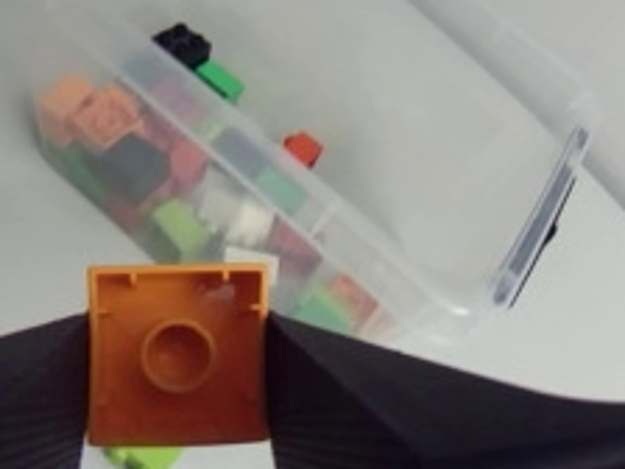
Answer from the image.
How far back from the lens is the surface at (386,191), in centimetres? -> 42.1
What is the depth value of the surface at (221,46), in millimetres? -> 426
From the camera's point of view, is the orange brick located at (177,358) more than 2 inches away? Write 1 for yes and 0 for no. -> 1
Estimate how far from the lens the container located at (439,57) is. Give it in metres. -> 0.348
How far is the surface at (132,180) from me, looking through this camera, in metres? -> 0.319
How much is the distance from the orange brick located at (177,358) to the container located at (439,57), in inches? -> 11.4
